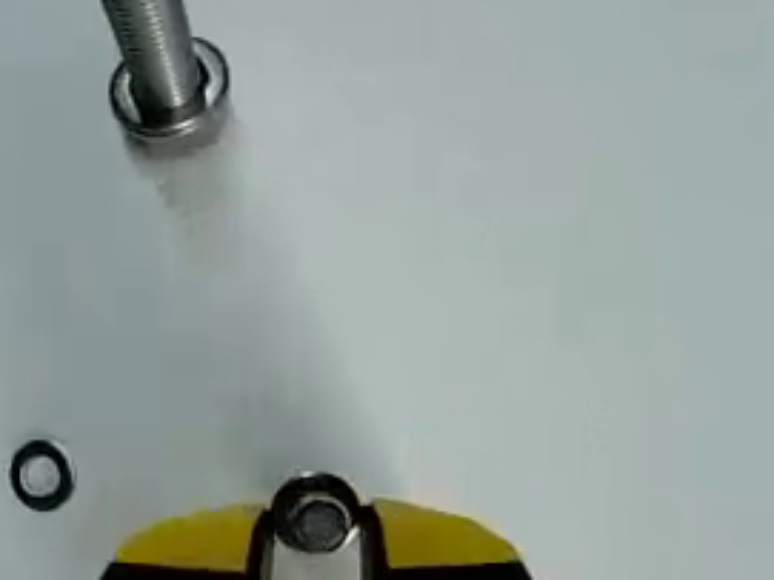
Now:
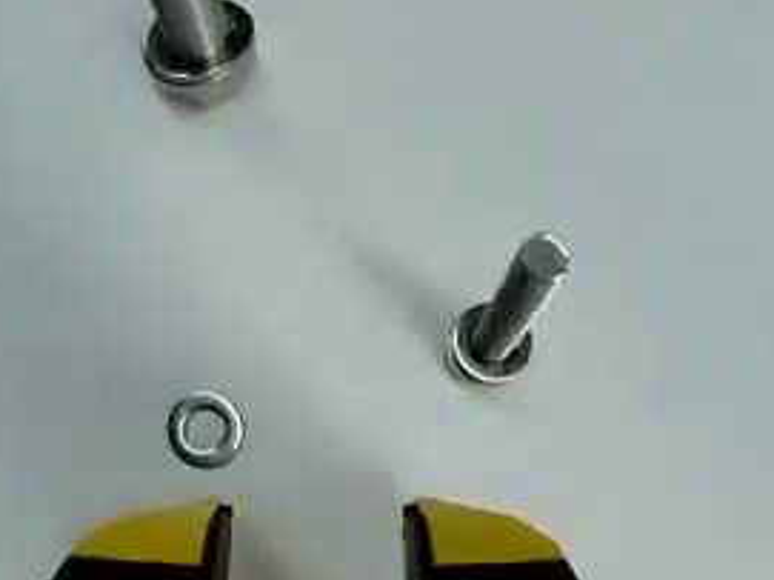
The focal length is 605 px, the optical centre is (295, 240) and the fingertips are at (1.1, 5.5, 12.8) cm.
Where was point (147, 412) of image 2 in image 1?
[8, 448]
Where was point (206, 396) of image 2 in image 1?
[49, 443]
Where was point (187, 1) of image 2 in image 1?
[155, 51]
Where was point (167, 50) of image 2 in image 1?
[132, 91]
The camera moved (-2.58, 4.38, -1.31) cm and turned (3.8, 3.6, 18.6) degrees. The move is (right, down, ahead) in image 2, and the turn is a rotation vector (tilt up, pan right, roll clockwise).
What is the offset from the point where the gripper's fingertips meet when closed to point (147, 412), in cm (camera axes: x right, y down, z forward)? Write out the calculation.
In image 1: (8, 448)
Lens distortion: too large to triangulate
Depth ~ 14.8 cm
Right of the camera ~ -3.8 cm
Down from the camera ~ 4.4 cm
Offset = (right, down, depth) - fingertips = (-3.8, 4.4, 14.8) - (1.1, 5.5, 12.8) = (-4.9, -1.1, 2.0) cm
Between the fingers? no
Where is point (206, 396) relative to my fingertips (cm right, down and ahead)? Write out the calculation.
In image 1: (49, 443)
Lens distortion: too large to triangulate
Depth ~ 14.8 cm
Right of the camera = (x - centre x) * depth / focal length = (206 - 295) * 14.8 / 605 = -2.2 cm
Down from the camera = (y - centre y) * depth / focal length = (396 - 240) * 14.8 / 605 = 3.8 cm
Offset = (right, down, depth) - fingertips = (-2.2, 3.8, 14.8) - (1.1, 5.5, 12.8) = (-3.3, -1.7, 2.0) cm
Between the fingers? no
